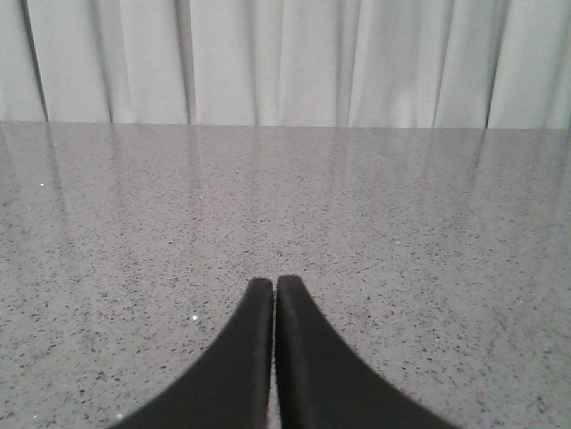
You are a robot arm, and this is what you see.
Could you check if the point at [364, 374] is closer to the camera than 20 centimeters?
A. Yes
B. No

A.

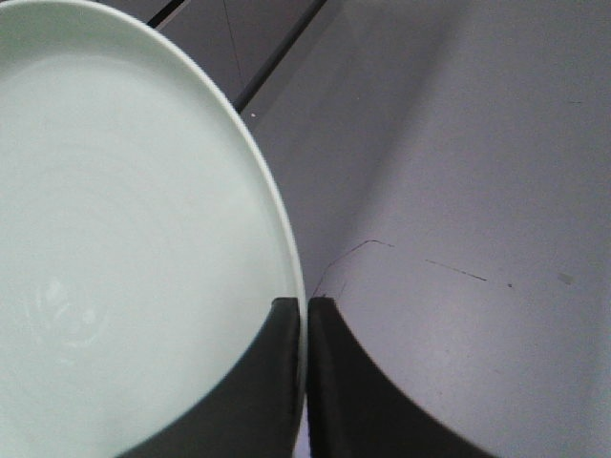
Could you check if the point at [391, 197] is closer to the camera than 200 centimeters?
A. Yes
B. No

A.

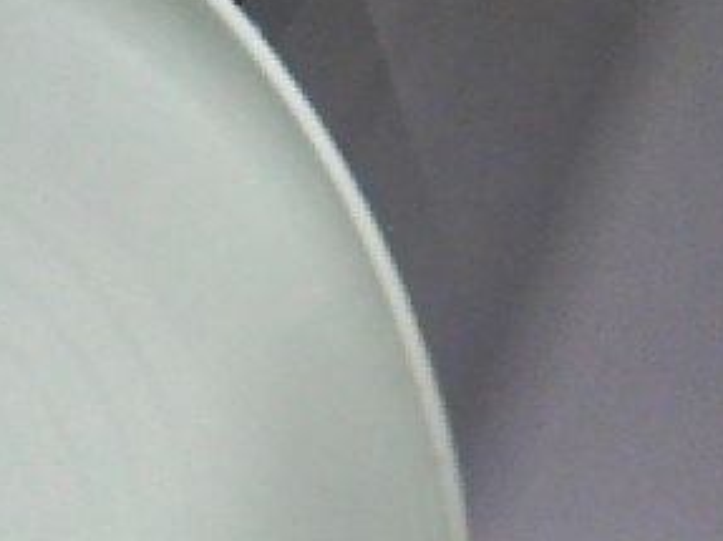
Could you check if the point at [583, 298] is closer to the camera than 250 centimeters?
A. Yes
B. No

A.

